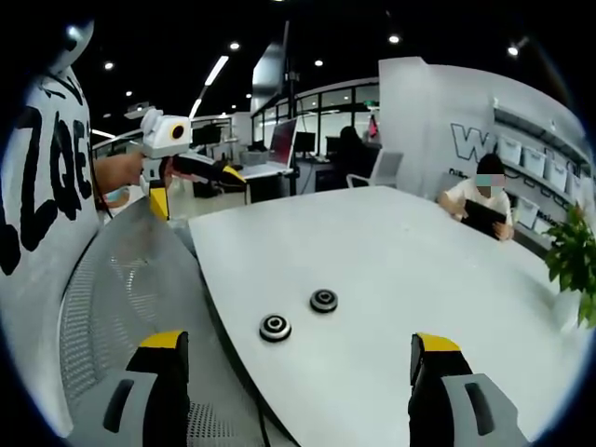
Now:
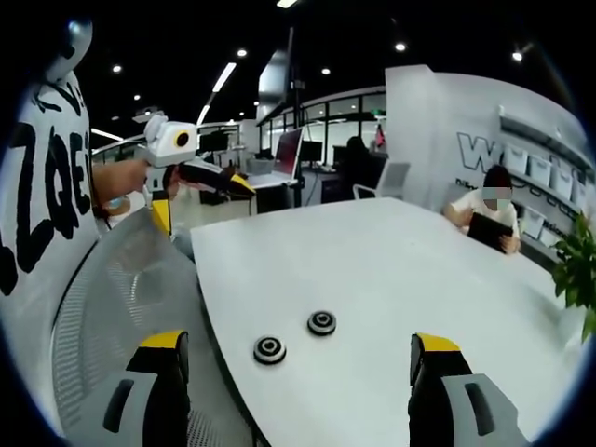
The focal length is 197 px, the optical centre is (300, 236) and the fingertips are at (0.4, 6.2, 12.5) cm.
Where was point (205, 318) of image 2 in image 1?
[208, 303]
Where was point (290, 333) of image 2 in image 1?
[293, 311]
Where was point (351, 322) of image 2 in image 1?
[352, 301]
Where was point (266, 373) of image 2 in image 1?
[272, 351]
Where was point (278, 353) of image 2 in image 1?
[283, 330]
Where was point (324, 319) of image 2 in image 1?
[326, 297]
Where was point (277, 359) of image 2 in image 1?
[282, 337]
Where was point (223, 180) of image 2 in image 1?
[215, 171]
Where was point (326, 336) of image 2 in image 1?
[328, 313]
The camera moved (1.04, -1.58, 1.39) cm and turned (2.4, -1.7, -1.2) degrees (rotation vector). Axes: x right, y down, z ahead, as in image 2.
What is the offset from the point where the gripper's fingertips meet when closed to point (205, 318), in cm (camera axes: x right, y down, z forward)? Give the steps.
Match in image 1: (208, 303)
Lens distortion: too large to triangulate
Depth by eye ≈ 29.0 cm
Right of the camera ≈ -16.3 cm
Down from the camera ≈ 14.0 cm
From the fingertips = (right, down, depth) - fingertips = (-16.3, 14.0, 29.0) - (0.4, 6.2, 12.5) = (-16.7, 7.8, 16.5) cm
Is that point where the fingertips would close? no
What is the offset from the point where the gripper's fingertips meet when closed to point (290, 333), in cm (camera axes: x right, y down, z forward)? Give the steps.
Match in image 1: (293, 311)
Lens distortion: too large to triangulate
Depth by eye ≈ 27.0 cm
Right of the camera ≈ -1.5 cm
Down from the camera ≈ 14.6 cm
From the fingertips = (right, down, depth) - fingertips = (-1.5, 14.6, 27.0) - (0.4, 6.2, 12.5) = (-1.9, 8.4, 14.5) cm
Is that point where the fingertips would close? no
